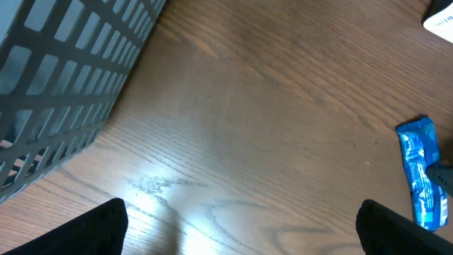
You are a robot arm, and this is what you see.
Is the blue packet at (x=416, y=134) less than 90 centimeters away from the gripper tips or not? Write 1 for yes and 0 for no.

1

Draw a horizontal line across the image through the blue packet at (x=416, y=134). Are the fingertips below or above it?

below

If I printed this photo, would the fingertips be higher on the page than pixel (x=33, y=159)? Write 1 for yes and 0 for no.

0

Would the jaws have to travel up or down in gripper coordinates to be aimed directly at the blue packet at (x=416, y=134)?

down

